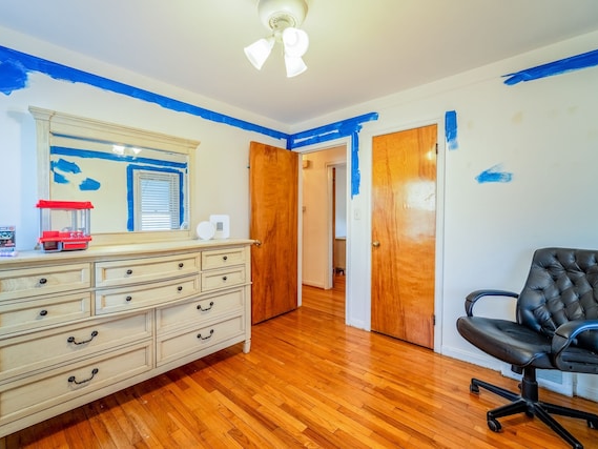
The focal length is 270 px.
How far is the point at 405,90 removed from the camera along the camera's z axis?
2636 mm

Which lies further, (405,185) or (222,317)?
(405,185)

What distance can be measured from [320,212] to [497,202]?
8.96ft

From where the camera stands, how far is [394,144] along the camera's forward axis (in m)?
2.73

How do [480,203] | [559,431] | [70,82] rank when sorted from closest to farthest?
1. [559,431]
2. [70,82]
3. [480,203]

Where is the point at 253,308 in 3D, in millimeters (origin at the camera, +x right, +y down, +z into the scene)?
(-514, 937, 3026)

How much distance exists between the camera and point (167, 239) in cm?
232

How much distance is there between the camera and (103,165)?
2.01 m

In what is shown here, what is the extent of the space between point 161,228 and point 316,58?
6.07 ft

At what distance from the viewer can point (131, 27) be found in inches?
65.2

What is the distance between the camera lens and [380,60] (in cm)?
211

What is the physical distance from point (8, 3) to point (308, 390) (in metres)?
2.95

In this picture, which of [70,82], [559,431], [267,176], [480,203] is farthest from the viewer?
[267,176]

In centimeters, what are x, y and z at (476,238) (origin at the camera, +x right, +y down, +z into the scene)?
(144, 11, 232)

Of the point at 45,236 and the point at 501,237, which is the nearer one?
the point at 45,236

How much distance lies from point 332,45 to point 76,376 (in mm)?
2610

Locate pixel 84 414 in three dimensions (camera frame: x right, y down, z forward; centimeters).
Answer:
(-132, 117, 161)

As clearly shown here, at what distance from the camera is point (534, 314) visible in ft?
6.15

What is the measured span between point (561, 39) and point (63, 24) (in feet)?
10.6

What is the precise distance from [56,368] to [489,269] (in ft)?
9.80

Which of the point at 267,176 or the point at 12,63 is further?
the point at 267,176

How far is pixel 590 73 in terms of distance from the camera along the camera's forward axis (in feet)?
6.24

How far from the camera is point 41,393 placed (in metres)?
1.38
